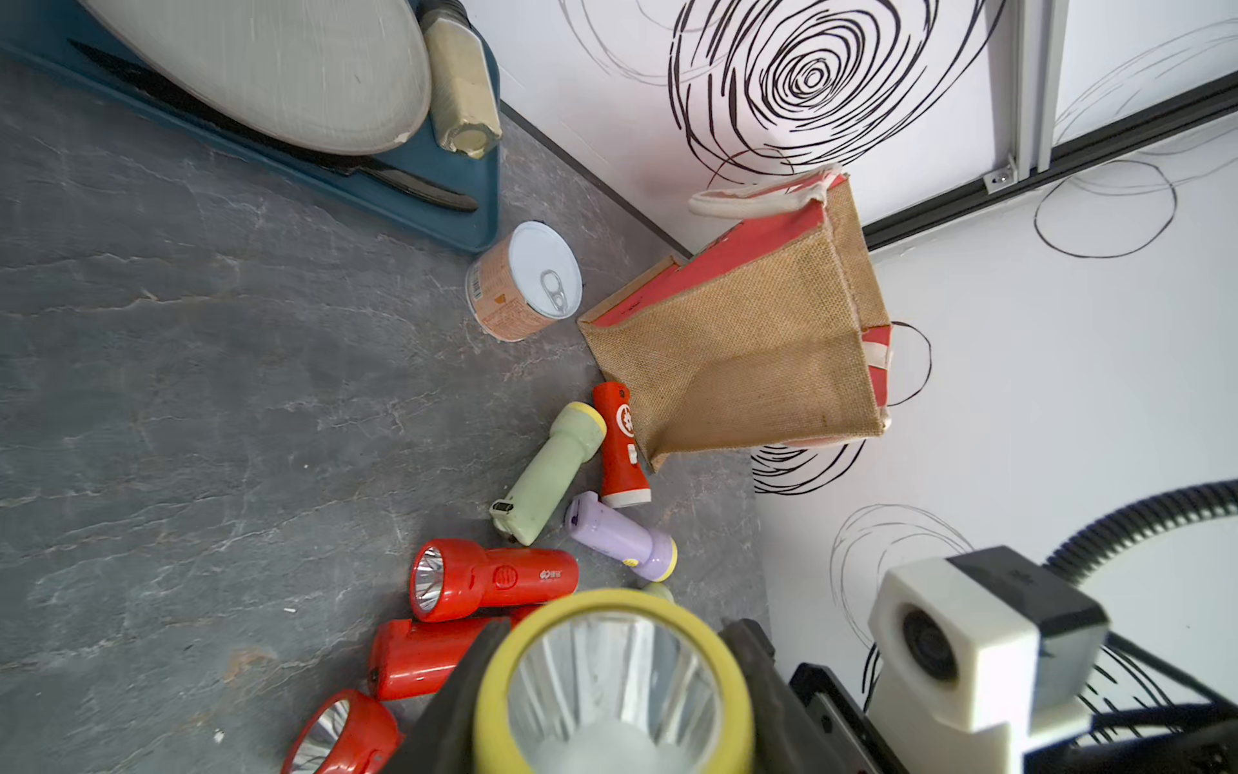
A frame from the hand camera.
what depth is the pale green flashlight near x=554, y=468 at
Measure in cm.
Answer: 35
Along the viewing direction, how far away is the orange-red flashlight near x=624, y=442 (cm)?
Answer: 42
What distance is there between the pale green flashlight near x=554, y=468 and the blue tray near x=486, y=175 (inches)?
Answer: 10
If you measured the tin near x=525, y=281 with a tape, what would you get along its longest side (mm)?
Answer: 96
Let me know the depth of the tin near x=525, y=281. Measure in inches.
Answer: 13
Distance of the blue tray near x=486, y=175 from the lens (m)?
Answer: 0.39
